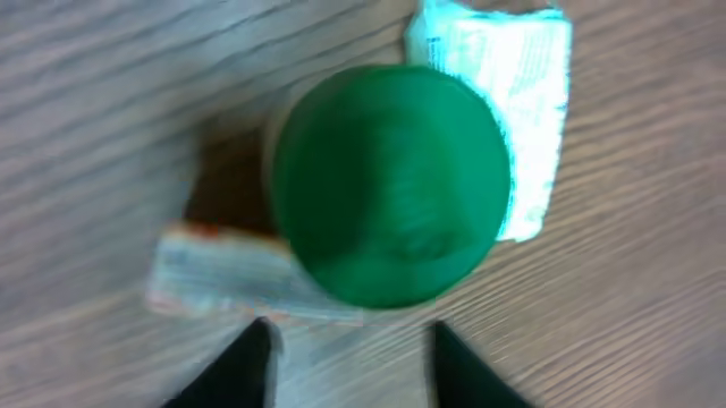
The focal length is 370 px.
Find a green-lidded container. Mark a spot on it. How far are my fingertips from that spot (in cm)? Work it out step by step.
Where the fingertips would meet: pixel (358, 337), depth ≈ 9.5 cm
Green-lidded container: pixel (391, 179), depth ≈ 9.1 cm
Forward = object depth - fingertip depth = 9.1 - 9.5 = -0.4 cm
Right of the fingertips ≈ 0.8 cm
Down from the fingertips ≈ -4.0 cm
Distance = √(forward² + right² + down²) = √((-0.4)² + 0.8² + (-4.0)²) = 4.1 cm
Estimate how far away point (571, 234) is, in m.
0.230
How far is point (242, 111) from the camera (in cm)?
15.7
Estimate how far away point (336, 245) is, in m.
0.095
